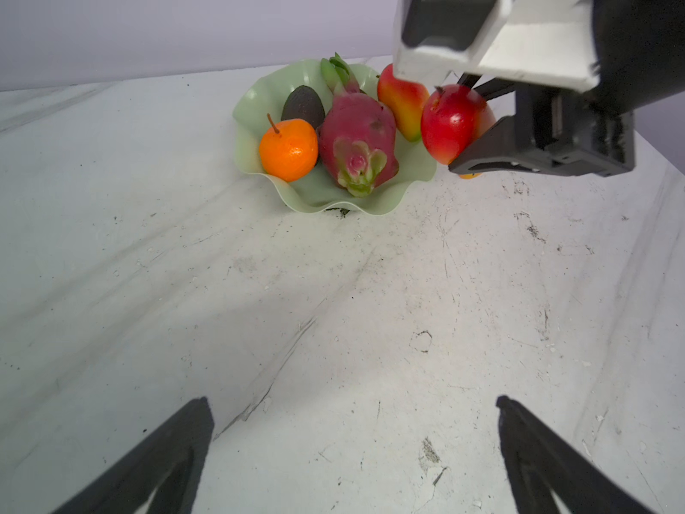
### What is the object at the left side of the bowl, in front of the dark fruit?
It is an orange citrus fruit with a little stem.

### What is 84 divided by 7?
It's 12.

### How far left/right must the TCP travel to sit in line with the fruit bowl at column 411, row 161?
67 mm right.

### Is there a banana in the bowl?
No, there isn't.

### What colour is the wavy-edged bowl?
The bowl is pale green.

